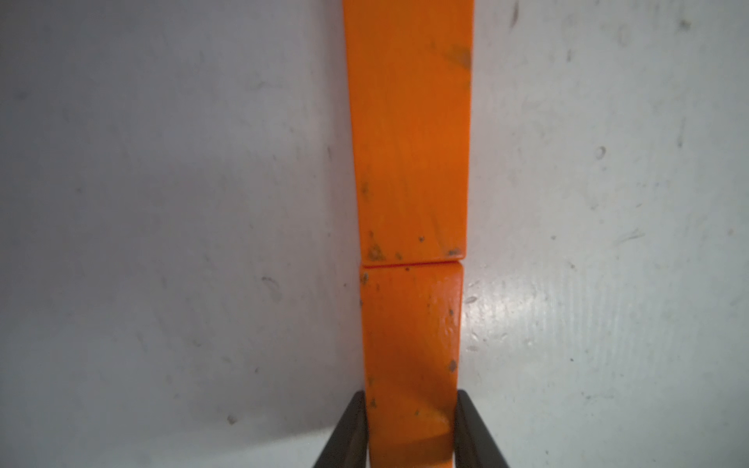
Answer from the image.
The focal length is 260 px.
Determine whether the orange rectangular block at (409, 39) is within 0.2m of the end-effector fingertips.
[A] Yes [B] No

A

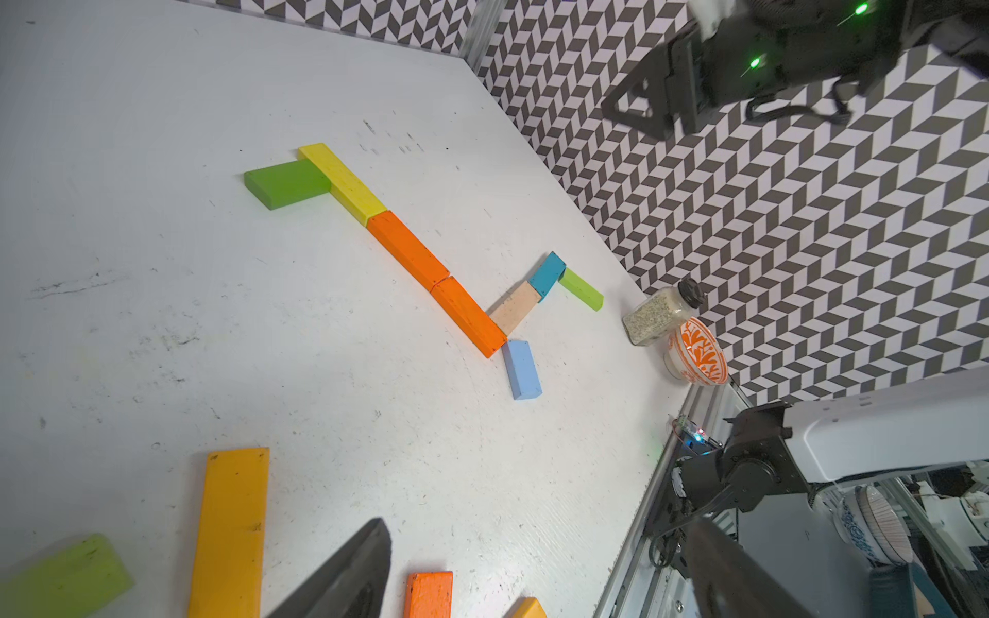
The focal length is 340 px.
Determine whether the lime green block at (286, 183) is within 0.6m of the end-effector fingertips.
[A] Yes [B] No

A

